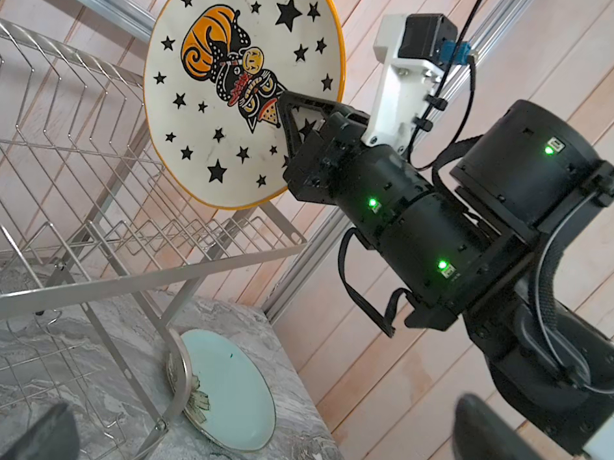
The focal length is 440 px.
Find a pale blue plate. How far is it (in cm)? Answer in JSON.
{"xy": [232, 410], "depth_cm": 64.7}
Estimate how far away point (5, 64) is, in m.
0.49
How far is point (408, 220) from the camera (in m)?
0.26
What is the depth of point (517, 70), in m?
0.79
